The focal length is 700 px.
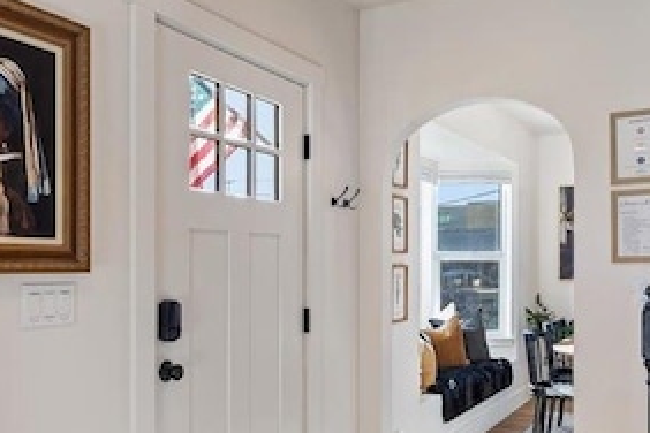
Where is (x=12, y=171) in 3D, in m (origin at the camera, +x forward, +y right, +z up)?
(1.74, -0.77, 0.11)

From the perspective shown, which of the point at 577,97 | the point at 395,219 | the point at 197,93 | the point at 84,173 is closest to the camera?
the point at 84,173

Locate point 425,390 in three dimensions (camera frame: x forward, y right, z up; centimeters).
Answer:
(428, 62, -109)

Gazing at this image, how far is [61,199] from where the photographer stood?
185 centimetres

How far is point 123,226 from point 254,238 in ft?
2.34

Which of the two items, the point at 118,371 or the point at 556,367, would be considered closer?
the point at 118,371

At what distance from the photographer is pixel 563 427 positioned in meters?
5.15

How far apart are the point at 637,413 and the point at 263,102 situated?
6.31ft

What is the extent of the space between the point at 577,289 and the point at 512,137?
3396 mm

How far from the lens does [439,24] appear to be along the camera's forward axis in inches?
129

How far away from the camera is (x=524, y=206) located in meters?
6.28

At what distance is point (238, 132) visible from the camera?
2641 millimetres

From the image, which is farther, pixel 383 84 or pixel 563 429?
pixel 563 429

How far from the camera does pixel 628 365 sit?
274 centimetres

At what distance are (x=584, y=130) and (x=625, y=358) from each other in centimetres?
94

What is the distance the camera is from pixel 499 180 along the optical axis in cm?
607

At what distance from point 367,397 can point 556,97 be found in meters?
1.61

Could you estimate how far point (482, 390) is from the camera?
16.0 ft

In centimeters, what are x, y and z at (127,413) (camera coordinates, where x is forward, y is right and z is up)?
(203, -58, -58)

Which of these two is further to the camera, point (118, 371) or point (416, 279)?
point (416, 279)

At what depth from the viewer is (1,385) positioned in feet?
5.53

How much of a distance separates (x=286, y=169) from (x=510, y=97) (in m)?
1.03

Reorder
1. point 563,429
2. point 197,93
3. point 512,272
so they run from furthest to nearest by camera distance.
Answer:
point 512,272 → point 563,429 → point 197,93
